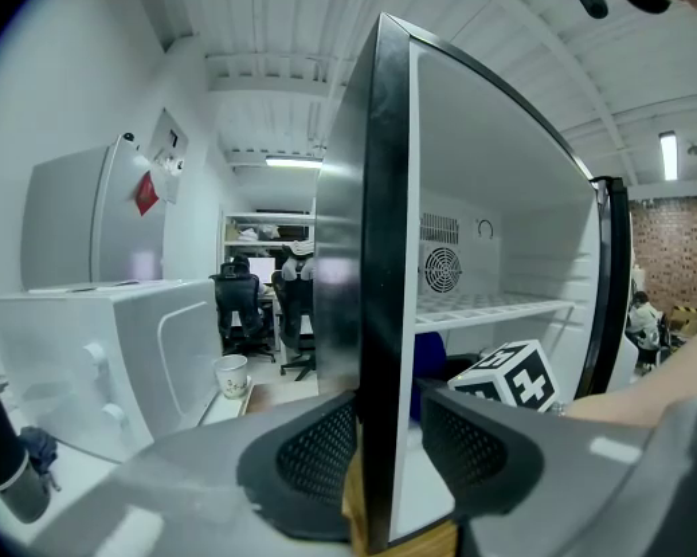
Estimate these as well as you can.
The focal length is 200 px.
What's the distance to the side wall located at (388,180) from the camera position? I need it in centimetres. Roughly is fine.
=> About 9 centimetres
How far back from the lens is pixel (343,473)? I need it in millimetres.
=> About 72 millimetres
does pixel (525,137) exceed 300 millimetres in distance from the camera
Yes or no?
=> No
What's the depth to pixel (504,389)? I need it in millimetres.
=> About 125 millimetres
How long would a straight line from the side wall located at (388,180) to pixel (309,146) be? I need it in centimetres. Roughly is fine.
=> About 349 centimetres
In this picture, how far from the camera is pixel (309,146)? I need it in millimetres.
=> About 2889 millimetres
